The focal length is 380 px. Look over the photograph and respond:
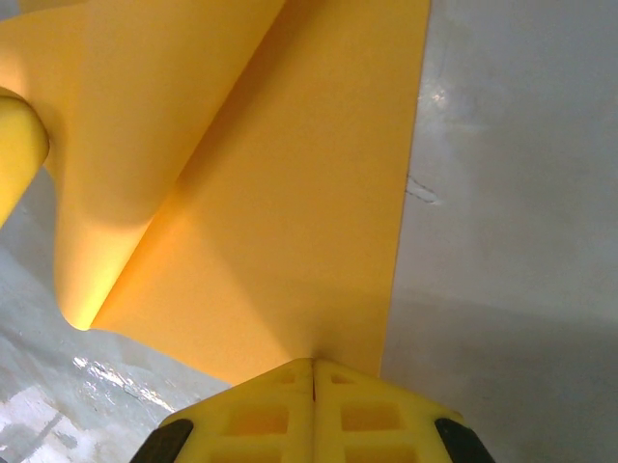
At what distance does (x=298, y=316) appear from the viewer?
0.296ft

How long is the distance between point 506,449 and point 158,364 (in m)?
0.101

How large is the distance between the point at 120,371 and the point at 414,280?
0.380ft

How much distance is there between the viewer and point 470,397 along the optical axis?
7.7 centimetres

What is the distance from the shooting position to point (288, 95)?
7.2 cm

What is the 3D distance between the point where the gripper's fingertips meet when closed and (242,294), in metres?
0.027

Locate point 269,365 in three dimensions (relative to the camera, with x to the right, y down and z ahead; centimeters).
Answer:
(-1.0, 3.4, 10.0)

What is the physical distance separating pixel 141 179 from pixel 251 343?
5.0 cm

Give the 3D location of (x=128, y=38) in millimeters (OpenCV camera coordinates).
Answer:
(-34, -37, 71)

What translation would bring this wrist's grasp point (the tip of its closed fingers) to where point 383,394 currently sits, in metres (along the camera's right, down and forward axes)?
(0.014, -0.005, -0.021)

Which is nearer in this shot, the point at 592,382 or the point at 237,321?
the point at 592,382

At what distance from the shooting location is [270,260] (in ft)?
0.290

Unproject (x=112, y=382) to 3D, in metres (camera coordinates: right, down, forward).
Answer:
(-0.074, 0.055, 0.142)

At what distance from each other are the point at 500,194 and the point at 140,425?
0.148 meters

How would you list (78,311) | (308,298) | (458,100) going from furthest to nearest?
(78,311) > (308,298) > (458,100)

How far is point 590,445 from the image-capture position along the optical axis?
0.228ft

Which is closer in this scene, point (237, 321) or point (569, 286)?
point (569, 286)

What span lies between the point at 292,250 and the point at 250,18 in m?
0.046

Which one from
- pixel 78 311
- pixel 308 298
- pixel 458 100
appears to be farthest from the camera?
pixel 78 311

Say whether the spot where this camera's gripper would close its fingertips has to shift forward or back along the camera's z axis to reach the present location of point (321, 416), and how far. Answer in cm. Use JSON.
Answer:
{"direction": "back", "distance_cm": 2.9}

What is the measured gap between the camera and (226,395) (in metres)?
0.072

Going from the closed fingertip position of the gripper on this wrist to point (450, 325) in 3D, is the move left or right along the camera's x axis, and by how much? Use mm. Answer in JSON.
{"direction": "right", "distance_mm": 27}

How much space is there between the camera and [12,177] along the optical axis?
88 millimetres

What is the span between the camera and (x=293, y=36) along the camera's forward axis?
68 mm

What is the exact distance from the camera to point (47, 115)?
91mm

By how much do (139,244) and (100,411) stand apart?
0.092m

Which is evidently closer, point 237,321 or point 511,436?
point 511,436
